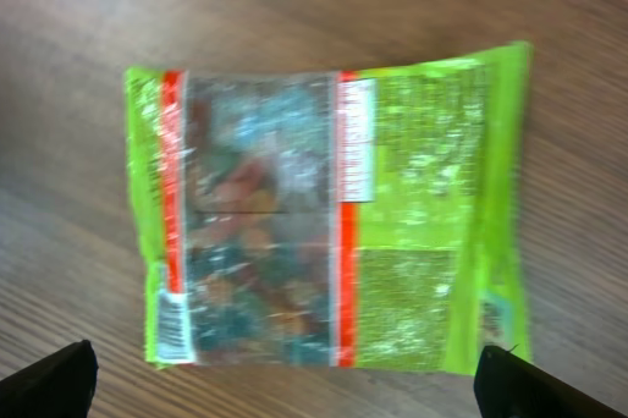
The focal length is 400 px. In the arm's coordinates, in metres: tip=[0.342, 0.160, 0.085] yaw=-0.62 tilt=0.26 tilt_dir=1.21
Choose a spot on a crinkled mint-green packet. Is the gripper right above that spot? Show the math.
Crinkled mint-green packet: pixel (323, 181)
Spot straight below the gripper: (298, 270)
Gap right in the picture ≈ 0.010 m
Gap up in the picture ≈ 0.038 m
Picture right, in the arm's axes = (cos(yaw), sin(yaw)) = (cos(-0.62), sin(-0.62)) = (0.814, -0.581)
Picture up, in the arm's axes = (-sin(yaw), cos(yaw)) = (0.581, 0.814)
Move = gap right * picture right + gap up * picture up = 0.010 * (0.814, -0.581) + 0.038 * (0.581, 0.814) = (0.030, 0.025) m
Goal = tip + move = (0.342, 0.160) + (0.030, 0.025) = (0.372, 0.185) m
Distance to move = sqrt(0.030^2 + 0.025^2) = 0.039 m
Lined up (within 0.02 m)? 0.039 >= 0.02, so no
